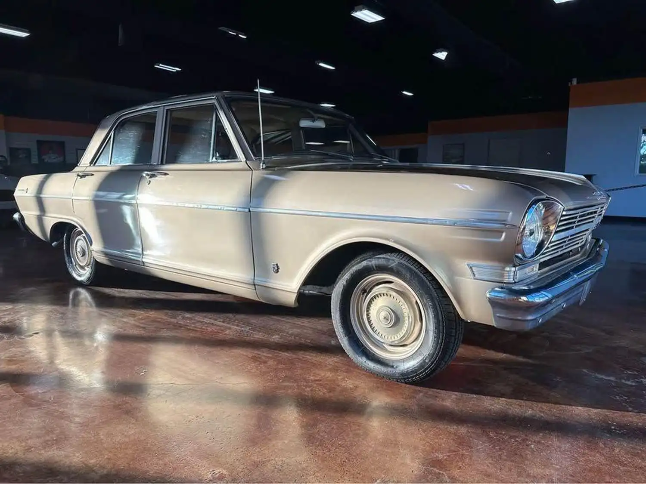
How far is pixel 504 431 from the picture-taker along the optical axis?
2.09 m

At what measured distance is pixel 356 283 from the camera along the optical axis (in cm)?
260

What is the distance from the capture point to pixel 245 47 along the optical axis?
35.0 ft

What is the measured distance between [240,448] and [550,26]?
10.3 m

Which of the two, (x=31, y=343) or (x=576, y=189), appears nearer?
(x=576, y=189)

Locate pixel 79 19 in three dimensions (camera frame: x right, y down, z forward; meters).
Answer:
(-4.89, -4.48, 9.32)

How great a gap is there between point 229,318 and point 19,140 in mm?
18108

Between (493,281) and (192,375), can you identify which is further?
(192,375)

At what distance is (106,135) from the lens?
4.29 metres

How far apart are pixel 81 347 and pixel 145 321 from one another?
60cm

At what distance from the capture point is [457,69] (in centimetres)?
1177

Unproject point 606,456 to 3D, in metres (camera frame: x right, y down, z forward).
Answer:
(1.17, 0.88, 1.91)

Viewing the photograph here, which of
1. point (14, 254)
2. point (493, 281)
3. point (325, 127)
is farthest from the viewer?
point (14, 254)

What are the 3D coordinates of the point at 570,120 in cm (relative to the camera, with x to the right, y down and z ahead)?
(719, -354, 1348)

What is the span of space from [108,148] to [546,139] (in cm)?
1663

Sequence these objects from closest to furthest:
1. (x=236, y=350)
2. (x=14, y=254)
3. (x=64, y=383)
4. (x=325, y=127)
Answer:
(x=64, y=383)
(x=236, y=350)
(x=325, y=127)
(x=14, y=254)

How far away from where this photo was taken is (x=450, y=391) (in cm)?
248

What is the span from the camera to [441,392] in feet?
8.10

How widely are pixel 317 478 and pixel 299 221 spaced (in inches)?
55.0

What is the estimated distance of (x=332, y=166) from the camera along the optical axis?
10.2 ft

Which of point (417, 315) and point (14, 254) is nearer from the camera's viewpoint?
point (417, 315)

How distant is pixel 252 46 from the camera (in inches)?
420

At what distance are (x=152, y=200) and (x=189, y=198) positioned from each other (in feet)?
1.51
